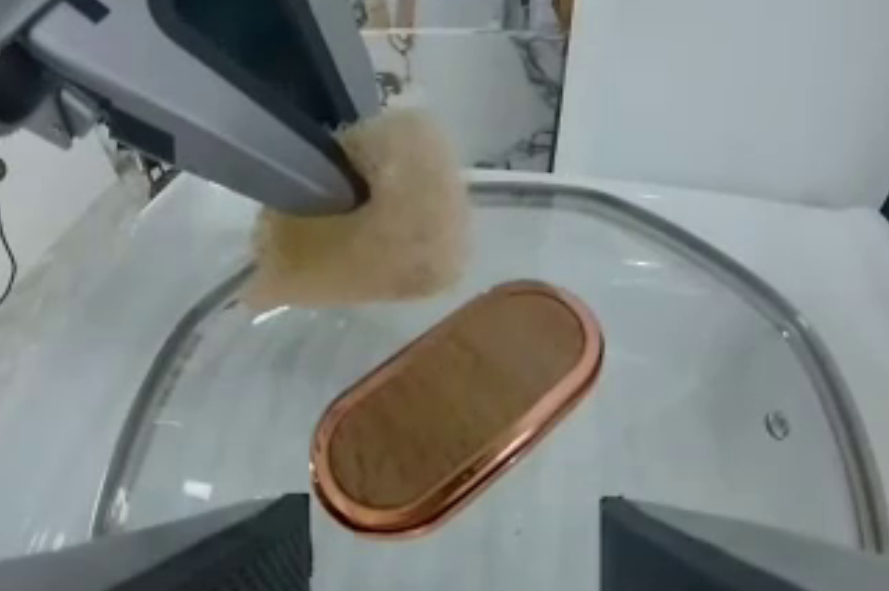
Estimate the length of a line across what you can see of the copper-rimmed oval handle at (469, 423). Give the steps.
Real span ≈ 3.6 cm
Opposite edges: (407, 343), (504, 469)
Span in the image = sqrt((504 - 407)^2 + (469 - 343)^2) = 159 px
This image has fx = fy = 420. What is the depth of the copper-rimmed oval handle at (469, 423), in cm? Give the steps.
Depth = focal length * real span / span in the image = 420 * 3.6 / 159 = 9.5 cm
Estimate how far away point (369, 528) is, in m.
0.08
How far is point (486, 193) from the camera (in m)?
0.24
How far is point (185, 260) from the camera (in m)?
0.22
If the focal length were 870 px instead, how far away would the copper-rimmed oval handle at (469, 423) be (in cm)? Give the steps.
Depth = focal length * real span / span in the image = 870 * 3.6 / 159 = 19.7 cm
